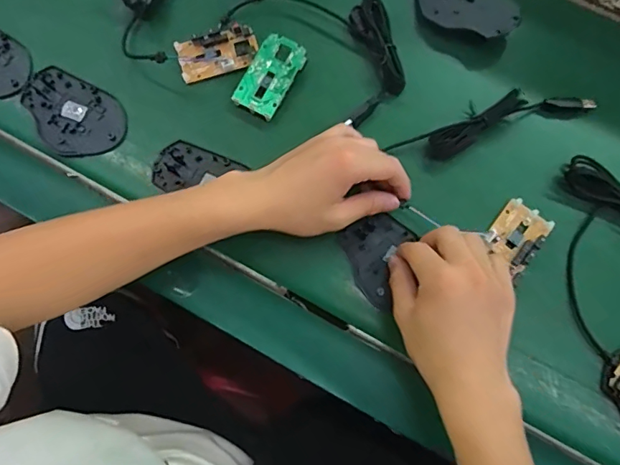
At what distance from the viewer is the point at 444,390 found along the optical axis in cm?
33.3

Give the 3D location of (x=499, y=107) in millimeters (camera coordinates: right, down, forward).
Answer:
(180, -119, 451)

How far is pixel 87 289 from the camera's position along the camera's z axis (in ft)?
1.226

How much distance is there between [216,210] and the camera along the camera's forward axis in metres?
0.376

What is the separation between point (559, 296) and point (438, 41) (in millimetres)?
280

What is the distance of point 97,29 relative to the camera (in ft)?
1.611

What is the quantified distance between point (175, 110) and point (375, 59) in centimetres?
20.8

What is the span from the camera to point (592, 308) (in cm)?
43.1

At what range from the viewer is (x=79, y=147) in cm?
45.9

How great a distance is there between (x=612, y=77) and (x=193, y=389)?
811 mm

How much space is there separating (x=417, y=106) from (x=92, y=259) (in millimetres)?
386

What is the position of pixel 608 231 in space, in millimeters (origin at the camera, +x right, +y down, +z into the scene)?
(278, -1, 442)

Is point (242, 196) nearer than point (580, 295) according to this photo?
Yes

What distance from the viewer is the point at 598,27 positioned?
483 millimetres

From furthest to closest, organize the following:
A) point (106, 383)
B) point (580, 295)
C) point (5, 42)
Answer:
point (106, 383) > point (5, 42) > point (580, 295)

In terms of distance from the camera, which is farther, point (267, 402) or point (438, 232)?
point (267, 402)

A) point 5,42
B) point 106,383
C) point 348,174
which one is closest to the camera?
point 348,174

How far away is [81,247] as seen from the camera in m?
0.357

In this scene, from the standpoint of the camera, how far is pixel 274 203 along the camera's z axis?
0.377m

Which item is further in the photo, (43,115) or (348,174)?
(43,115)

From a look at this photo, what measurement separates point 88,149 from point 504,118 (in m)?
0.404

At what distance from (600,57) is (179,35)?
1.431 ft

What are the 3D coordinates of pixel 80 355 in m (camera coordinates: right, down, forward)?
(-0.405, 0.217, 0.834)
